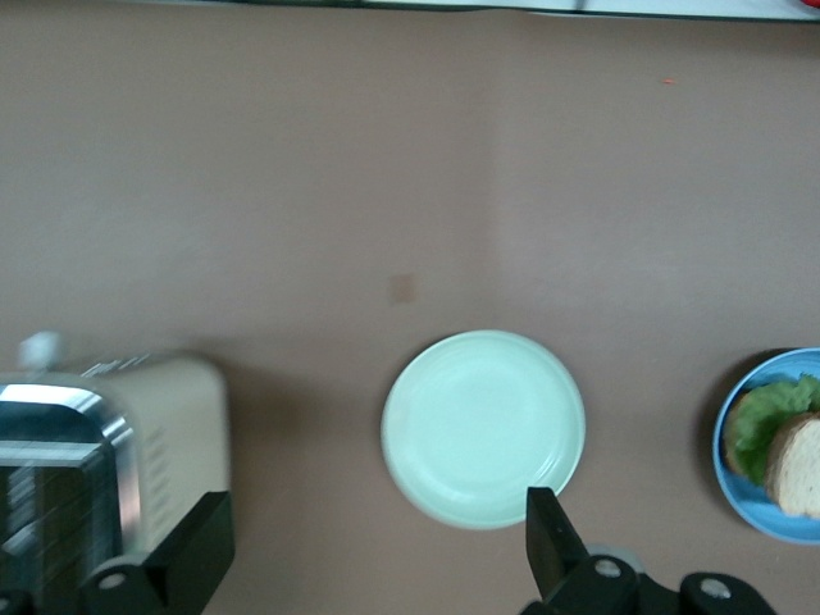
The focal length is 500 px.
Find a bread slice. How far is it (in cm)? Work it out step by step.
Position in the image: (792, 467)
Opposite edges: (792, 419), (792, 514)
Span in pixels = 514 - 419 = 95 px
Actual span ~ 8.5 cm
Depth = focal length * actual span / span in pixels = 500 * 8.5 / 95 = 44.7 cm
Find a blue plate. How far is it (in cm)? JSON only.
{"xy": [750, 500], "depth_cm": 50.2}
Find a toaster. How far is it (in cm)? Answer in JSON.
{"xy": [115, 445], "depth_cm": 34.2}
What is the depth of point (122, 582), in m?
0.10
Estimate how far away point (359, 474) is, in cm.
52.3
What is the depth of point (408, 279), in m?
0.51
